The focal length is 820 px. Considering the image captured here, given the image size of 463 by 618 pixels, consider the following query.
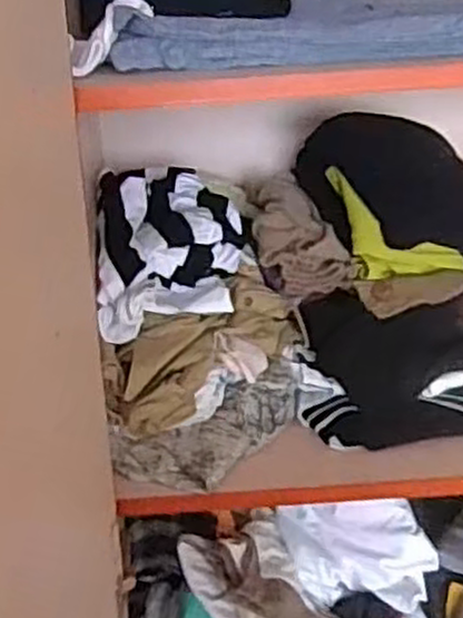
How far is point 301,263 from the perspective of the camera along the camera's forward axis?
3.625 ft

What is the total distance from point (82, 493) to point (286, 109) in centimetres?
82.8

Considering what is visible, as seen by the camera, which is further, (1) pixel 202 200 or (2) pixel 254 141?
(2) pixel 254 141

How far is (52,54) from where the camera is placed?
0.638 metres

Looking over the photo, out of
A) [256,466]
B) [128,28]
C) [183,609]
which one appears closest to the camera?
[128,28]

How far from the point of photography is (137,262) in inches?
39.28

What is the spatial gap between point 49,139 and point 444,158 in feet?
2.386

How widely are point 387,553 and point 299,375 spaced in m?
0.419

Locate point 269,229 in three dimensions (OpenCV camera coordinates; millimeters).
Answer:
(51, -106, 1103)

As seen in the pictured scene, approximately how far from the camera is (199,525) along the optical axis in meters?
1.295

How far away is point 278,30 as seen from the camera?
758 millimetres

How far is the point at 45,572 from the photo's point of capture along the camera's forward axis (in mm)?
797

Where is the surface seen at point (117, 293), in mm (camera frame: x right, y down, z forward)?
(-138, -19, 987)

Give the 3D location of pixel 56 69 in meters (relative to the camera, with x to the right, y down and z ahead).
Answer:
(-0.141, -0.193, 0.645)

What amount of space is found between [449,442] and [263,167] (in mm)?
552

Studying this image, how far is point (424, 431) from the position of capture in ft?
3.195

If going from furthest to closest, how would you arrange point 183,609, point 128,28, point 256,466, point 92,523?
point 183,609 → point 256,466 → point 92,523 → point 128,28

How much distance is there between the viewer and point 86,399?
0.797m

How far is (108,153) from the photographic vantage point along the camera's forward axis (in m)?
1.292

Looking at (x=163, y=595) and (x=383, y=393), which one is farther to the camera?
(x=163, y=595)

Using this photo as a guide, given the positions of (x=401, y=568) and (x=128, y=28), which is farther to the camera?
(x=401, y=568)

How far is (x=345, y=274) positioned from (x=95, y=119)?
1.734 feet

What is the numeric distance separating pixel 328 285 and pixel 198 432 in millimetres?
286
